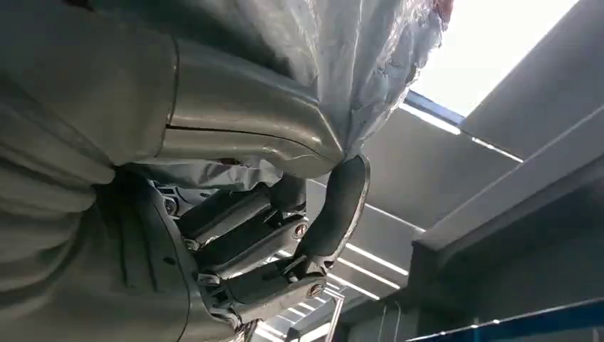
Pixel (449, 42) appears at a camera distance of 108 in.
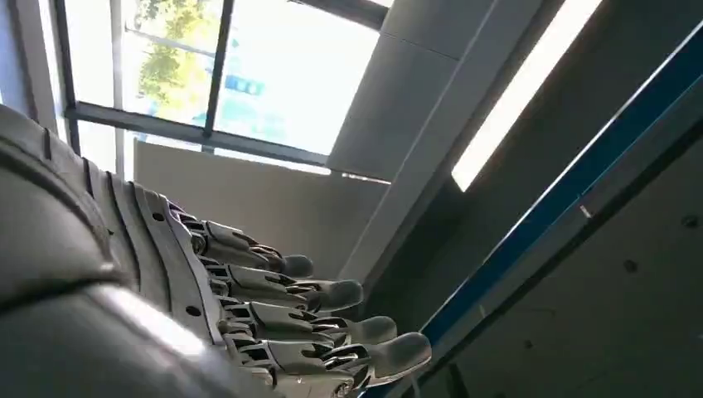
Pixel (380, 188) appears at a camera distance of 154 in.
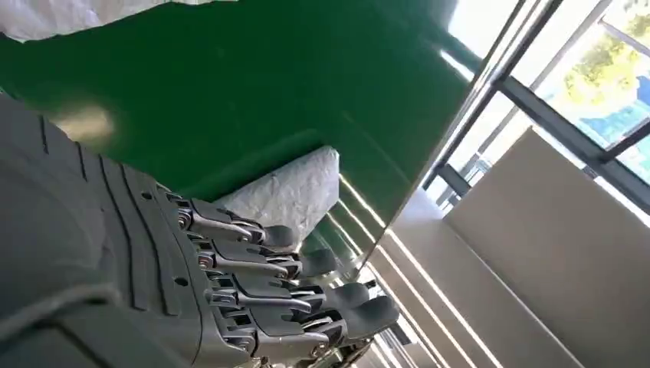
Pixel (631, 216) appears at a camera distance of 98 in.
